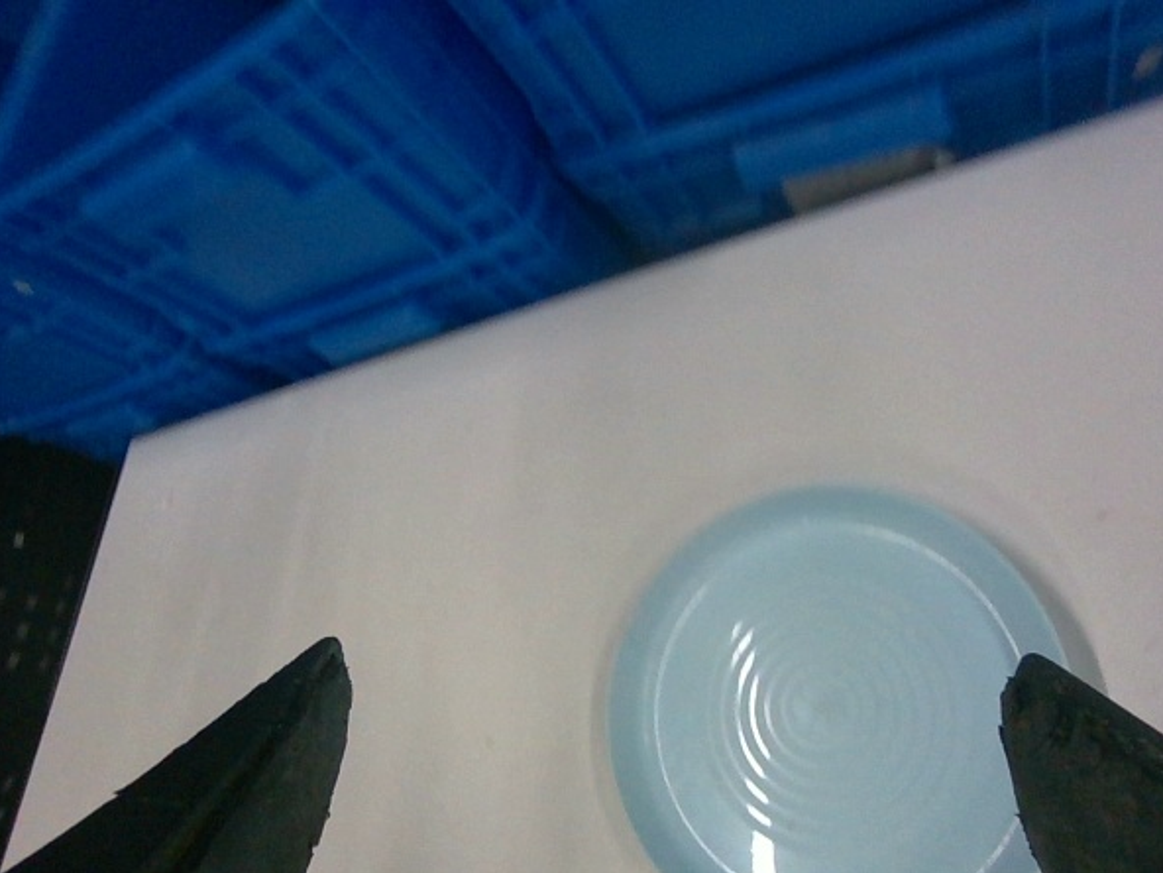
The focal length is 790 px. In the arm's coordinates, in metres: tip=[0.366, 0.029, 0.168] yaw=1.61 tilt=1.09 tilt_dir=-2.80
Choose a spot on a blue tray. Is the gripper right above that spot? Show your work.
Blue tray: at (839, 714)
Spot straight below the gripper: (956, 823)
Error right in the image ~ -0.036 m
Error up in the image ~ 0.042 m
Image right, in the arm's axes = (cos(yaw), sin(yaw)) = (cos(1.61), sin(1.61)) = (-0.039, 0.999)
Image up, in the arm's axes = (-sin(yaw), cos(yaw)) = (-0.999, -0.039)
Move = error right * image right + error up * image up = -0.036 * (-0.039, 0.999) + 0.042 * (-0.999, -0.039) = (-0.041, -0.038) m
New position = tip + move = (0.366, 0.029) + (-0.041, -0.038) = (0.325, -0.009) m
Length of the move = sqrt((-0.041)**2 + (-0.038)**2) = 0.056 m
Lined up (within 0.02 m)? 0.056 >= 0.02, so no
